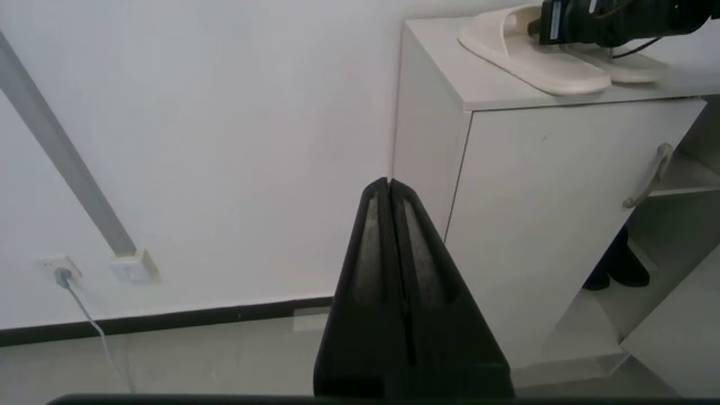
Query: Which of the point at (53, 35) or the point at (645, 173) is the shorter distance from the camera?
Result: The point at (645, 173)
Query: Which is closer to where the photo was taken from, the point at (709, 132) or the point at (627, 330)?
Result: The point at (709, 132)
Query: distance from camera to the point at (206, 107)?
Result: 19.2 inches
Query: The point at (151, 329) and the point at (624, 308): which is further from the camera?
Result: The point at (151, 329)
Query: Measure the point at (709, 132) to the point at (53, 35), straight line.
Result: 32.8 inches
